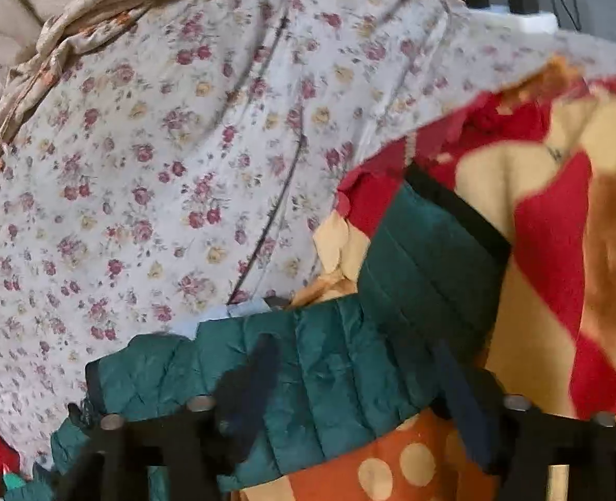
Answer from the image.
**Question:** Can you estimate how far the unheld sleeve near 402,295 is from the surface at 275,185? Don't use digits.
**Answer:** twenty-three centimetres

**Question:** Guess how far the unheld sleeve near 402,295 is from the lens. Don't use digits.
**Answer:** twenty-four centimetres

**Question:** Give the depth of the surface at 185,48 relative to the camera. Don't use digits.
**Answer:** thirty-five centimetres

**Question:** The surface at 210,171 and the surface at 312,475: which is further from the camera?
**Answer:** the surface at 210,171

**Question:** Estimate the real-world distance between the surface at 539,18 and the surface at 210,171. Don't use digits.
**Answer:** fifty-seven centimetres

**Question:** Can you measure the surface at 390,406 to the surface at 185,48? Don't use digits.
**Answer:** forty-eight centimetres

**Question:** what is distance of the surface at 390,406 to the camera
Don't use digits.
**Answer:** twenty-three centimetres

